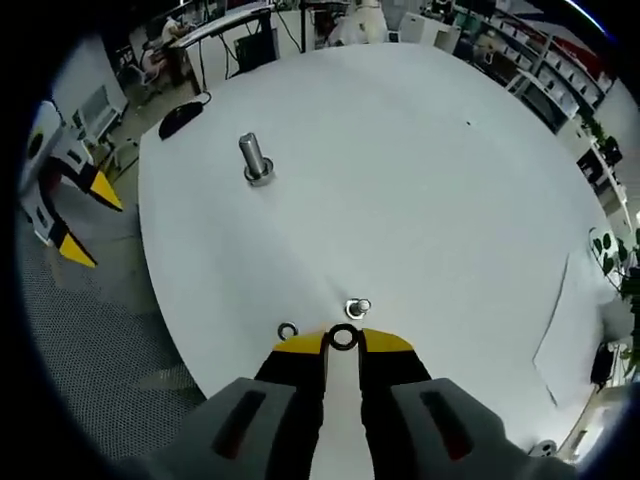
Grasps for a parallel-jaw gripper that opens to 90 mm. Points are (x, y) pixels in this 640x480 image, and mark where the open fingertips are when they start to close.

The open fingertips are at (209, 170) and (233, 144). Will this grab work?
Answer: No

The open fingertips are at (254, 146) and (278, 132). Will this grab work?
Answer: No

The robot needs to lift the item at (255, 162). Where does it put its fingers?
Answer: [[241, 166], [267, 151]]

